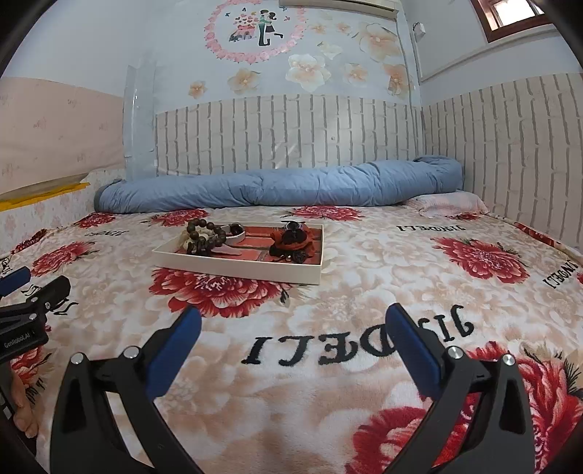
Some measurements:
How far from the camera would you say the point at column 336, row 55 is? Roughly is fine. Reply in plain English.
The point at column 336, row 55 has a depth from the camera of 109 centimeters.

Checking: how far is the point at column 423, row 211 from my camera right now? Roughly is fine. Reply in plain English.
The point at column 423, row 211 appears at a camera distance of 82 centimeters.

Which has the larger distance to the camera, the point at column 284, row 103 or the point at column 235, row 399? Reply in plain English.
When the point at column 284, row 103 and the point at column 235, row 399 are compared by camera distance, the farther is the point at column 284, row 103.

Depth reading at the point at column 216, row 381? Roughly is fine. Reply in plain English.
The point at column 216, row 381 is at a depth of 17 centimeters.

the depth at the point at column 426, row 73? Roughly is fine. Reply in plain English.
The estimated depth of the point at column 426, row 73 from the camera is 100 centimeters.

depth of the point at column 290, row 51
Roughly is fine. Reply in plain English.
Seen from the camera, the point at column 290, row 51 lies at a depth of 108 centimeters.

